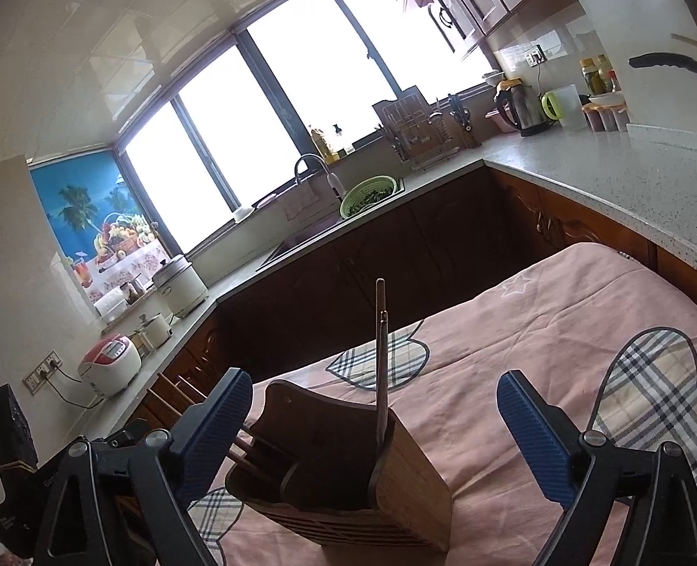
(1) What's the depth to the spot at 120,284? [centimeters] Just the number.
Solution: 161
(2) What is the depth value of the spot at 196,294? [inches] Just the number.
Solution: 62
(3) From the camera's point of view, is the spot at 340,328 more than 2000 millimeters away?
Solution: No
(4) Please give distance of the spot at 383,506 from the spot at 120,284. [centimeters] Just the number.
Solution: 205
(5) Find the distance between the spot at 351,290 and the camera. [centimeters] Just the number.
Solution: 135
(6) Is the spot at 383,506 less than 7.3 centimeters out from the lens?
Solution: No
